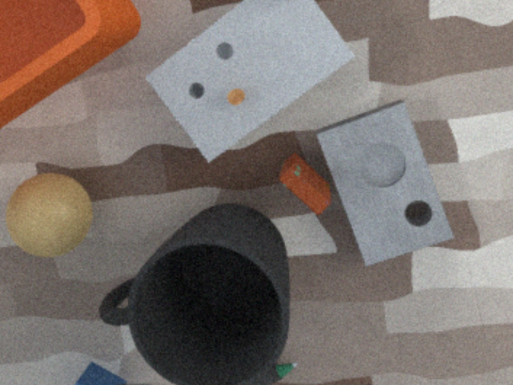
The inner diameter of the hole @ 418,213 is 17 mm.
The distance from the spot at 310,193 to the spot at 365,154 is 53 mm.
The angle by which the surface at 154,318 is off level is 87°.
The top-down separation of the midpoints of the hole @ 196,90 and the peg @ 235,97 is 25 mm.
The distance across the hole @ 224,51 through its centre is 10 mm.
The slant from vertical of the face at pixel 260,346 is 3°.
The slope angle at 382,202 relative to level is 0°.
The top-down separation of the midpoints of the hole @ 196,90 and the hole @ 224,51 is 29 mm.
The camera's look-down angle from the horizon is 75°.
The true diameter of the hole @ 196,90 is 9 mm.
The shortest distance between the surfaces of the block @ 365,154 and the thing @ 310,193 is 4 mm.
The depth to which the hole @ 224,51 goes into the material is 7 mm.
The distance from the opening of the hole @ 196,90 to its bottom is 10 mm.
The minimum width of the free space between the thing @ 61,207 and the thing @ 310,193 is 128 mm.
